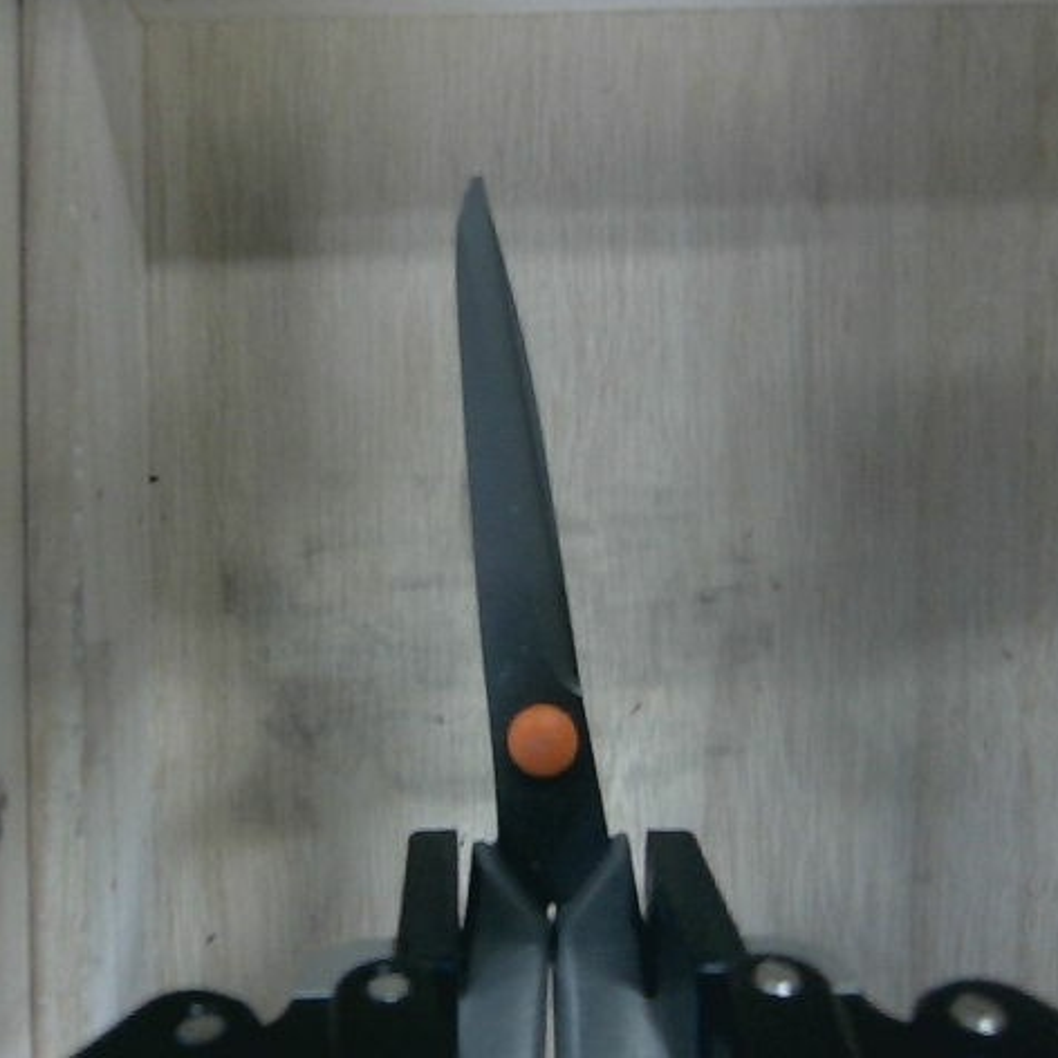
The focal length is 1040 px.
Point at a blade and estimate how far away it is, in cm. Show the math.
Position in the image: (550, 817)
Edges: (497, 237), (559, 899)
Apparent size = sqrt((559 - 497)^2 + (899 - 237)^2) = 665 px
Real size ≈ 9.9 cm
Distance from the camera = focal length * real size / apparent size = 1040 * 9.9 / 665 = 15.5 cm
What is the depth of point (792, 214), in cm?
21.5
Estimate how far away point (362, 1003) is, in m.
0.110
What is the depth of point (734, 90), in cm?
21.6
